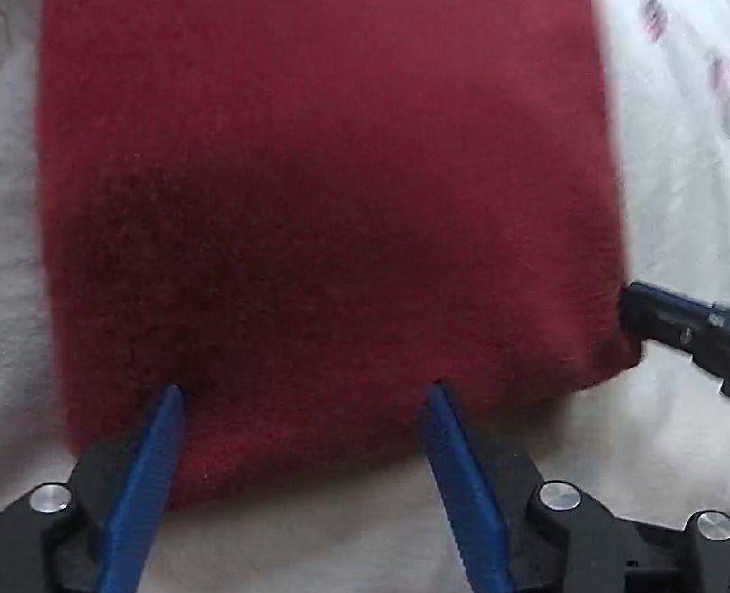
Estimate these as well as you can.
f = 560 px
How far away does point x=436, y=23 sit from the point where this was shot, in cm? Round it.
14 cm
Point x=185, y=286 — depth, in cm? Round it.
11 cm
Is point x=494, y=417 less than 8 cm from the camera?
no
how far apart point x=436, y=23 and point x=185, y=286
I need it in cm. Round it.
10 cm
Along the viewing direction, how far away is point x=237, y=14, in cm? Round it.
11 cm
